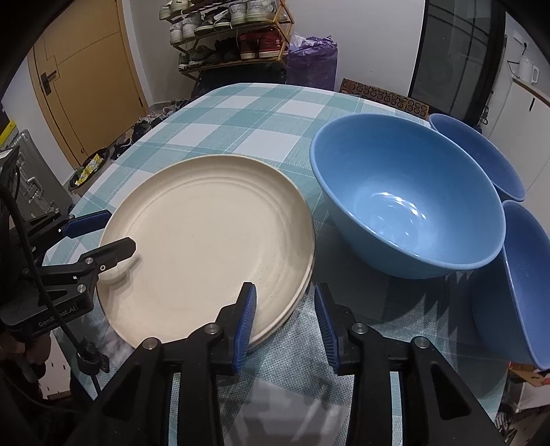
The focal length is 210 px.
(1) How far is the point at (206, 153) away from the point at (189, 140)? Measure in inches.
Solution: 2.8
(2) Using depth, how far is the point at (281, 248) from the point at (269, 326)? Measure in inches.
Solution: 2.5
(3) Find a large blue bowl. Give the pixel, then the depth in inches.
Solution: (406, 196), 7.7 inches
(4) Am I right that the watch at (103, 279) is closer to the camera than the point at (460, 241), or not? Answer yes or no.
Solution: No watch in view
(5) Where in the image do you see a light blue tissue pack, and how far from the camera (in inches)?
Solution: No light blue tissue pack visible
